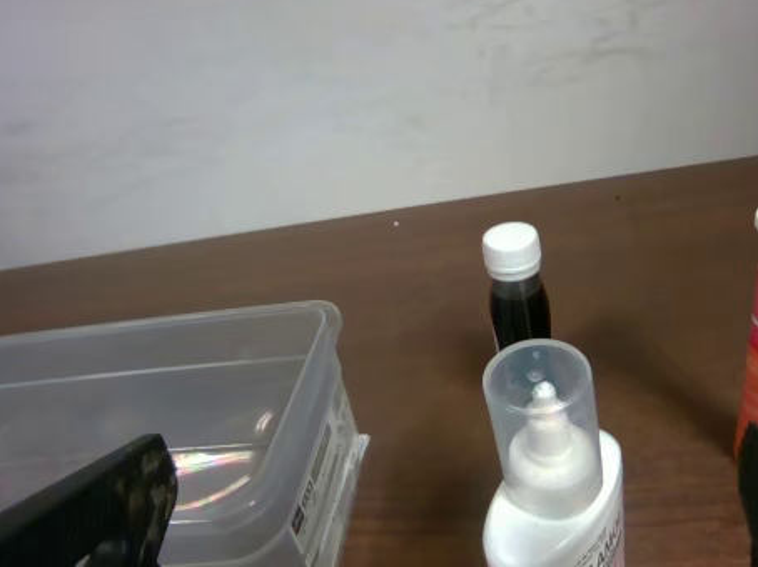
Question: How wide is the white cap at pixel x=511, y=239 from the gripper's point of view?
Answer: 3.0 centimeters wide.

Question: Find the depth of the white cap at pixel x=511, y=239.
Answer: It's roughly 28.7 centimeters from the lens.

